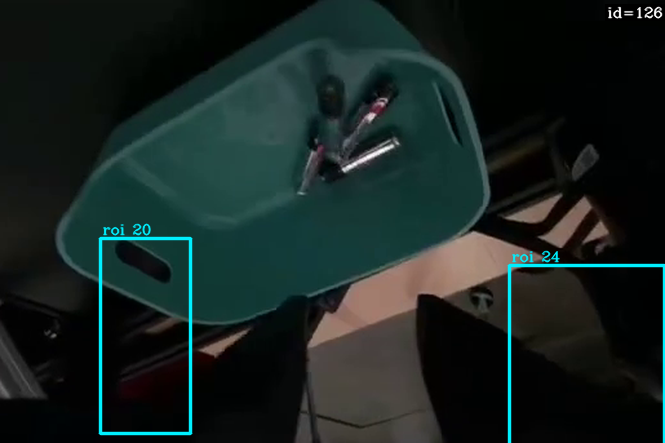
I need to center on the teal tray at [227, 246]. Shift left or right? left
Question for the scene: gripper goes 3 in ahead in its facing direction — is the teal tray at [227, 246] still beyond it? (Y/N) Y
